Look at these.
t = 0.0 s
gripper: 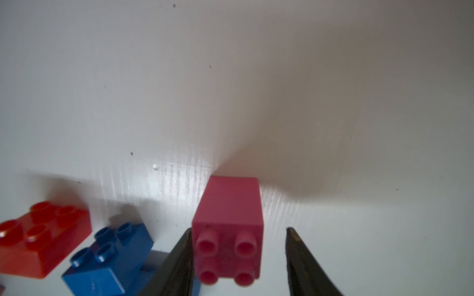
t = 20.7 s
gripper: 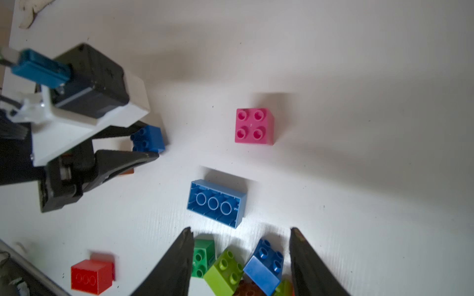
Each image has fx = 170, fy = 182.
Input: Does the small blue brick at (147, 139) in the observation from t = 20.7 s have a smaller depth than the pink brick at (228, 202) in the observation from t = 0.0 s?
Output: No.
